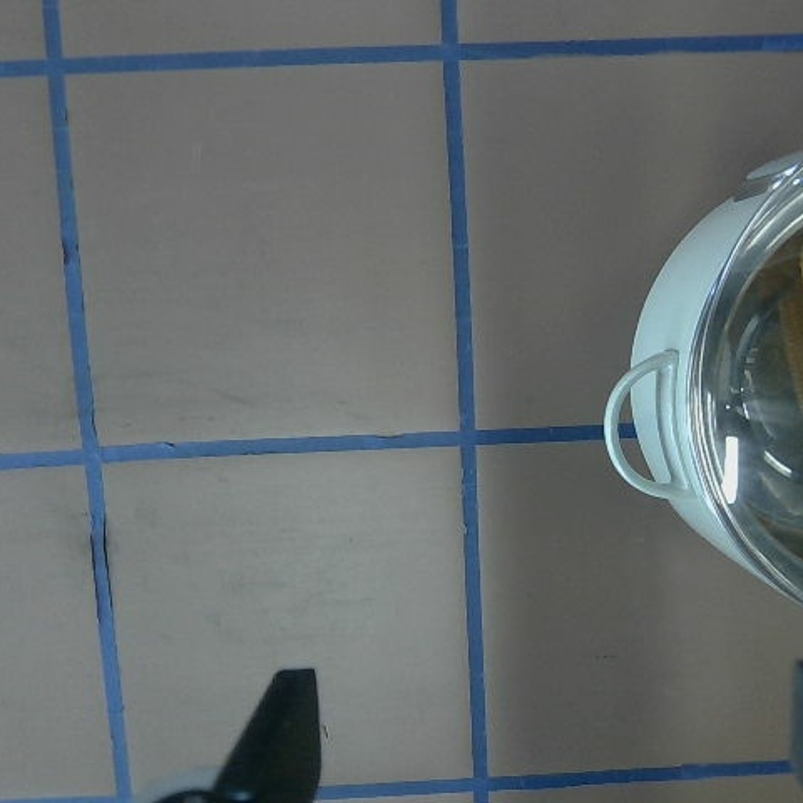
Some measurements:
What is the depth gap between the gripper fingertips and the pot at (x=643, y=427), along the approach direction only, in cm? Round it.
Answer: approx. 28 centimetres
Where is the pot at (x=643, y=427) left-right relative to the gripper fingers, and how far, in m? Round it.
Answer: right 0.07 metres
